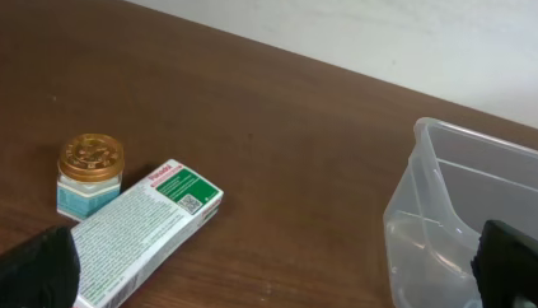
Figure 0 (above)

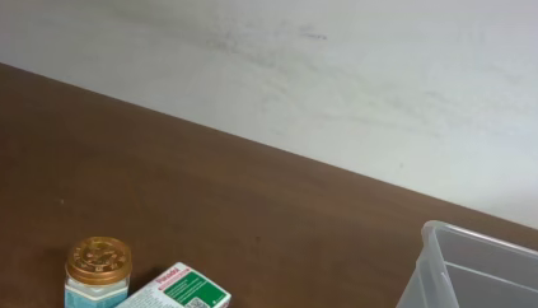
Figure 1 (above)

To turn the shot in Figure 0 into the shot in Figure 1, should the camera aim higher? yes
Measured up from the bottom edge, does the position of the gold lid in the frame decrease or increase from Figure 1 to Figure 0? increase
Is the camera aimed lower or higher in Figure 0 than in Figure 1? lower
